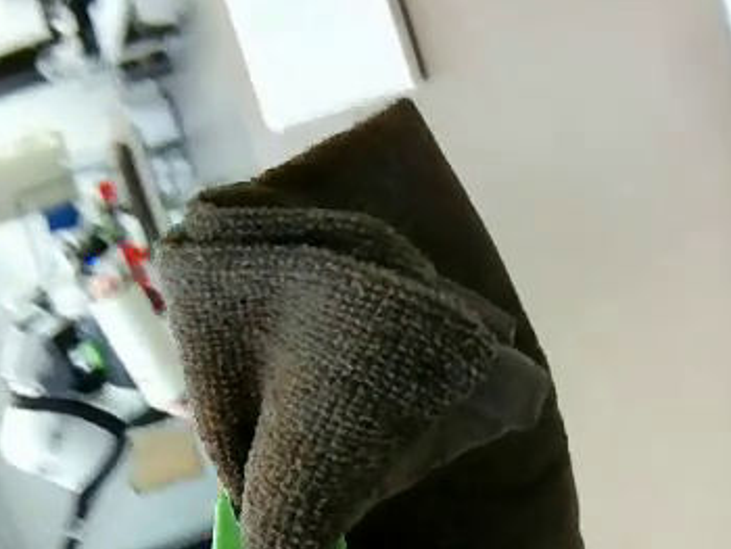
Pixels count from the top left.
- point column 331, row 524 depth: 109 mm
- point column 493, row 157 z-depth: 458 mm
- est. distance point column 331, row 524 to point column 224, row 383: 29 mm
- point column 600, row 234 observed depth: 385 mm
- point column 266, row 3 vs point column 253, row 433 farther: Point column 266, row 3
